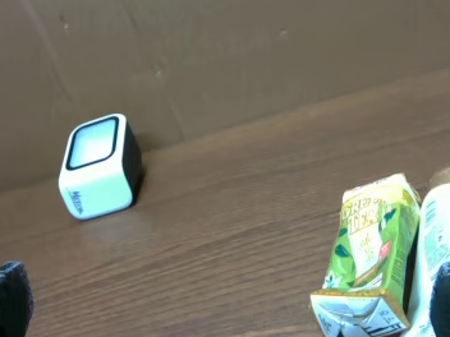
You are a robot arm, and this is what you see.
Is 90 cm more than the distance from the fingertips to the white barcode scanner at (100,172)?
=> yes
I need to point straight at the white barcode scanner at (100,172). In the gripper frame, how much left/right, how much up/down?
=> left by 16.1 cm, down by 18.5 cm
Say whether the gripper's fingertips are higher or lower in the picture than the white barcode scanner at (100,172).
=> lower
